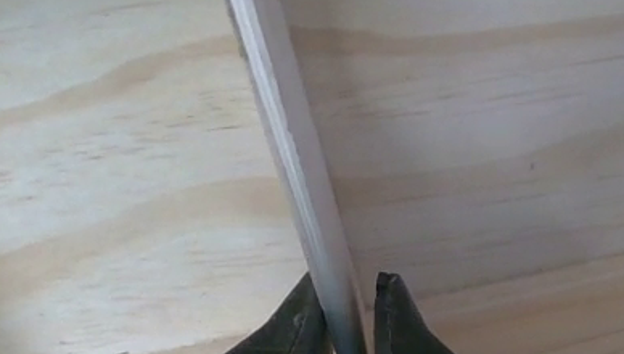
**Which object has the greater depth, the wooden divider located at (274, 92) or the spot at (488, 81)?**
the spot at (488, 81)

**Which object has the greater depth, the spot at (317, 139) or the spot at (365, 285)?**
the spot at (365, 285)

**Distance between the spot at (488, 172) and the wooden divider located at (274, 92) please
[centimetres] Roughly is fine.**
~7 cm

**Distance of the spot at (615, 123) relative to the spot at (488, 81)? [centimetres] Roughly is fine.**
~3 cm

**So how far is the spot at (365, 285) from the spot at (232, 187)? [centimetres] Roughly is fine.**
~4 cm

